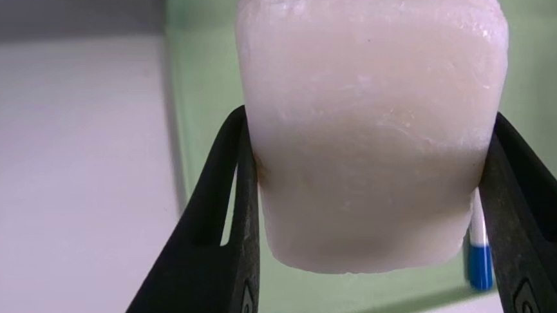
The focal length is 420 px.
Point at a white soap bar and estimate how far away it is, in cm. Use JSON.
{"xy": [371, 44], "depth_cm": 8.5}
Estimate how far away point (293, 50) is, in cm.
8.5
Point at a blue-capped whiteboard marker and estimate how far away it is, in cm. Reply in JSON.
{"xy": [480, 261], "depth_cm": 33.4}
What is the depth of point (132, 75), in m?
0.267
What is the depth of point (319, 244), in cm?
10.9
